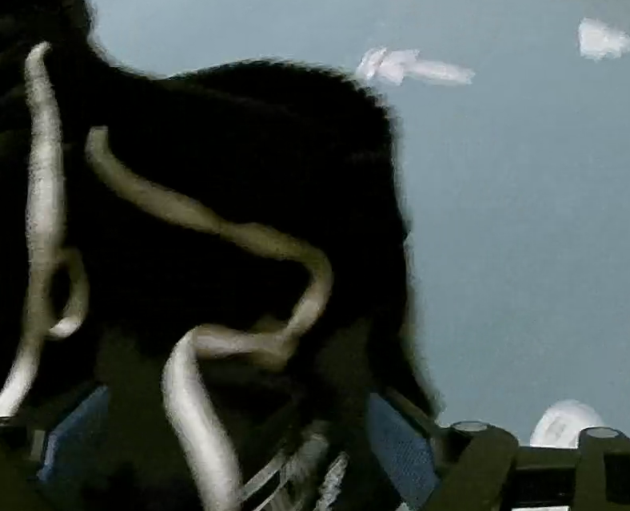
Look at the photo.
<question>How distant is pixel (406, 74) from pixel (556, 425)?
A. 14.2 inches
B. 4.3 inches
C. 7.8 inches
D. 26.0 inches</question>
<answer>A</answer>
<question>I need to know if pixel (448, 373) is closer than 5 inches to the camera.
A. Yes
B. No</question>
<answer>B</answer>
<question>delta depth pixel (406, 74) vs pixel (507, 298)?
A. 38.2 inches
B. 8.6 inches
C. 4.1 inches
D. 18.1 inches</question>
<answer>B</answer>
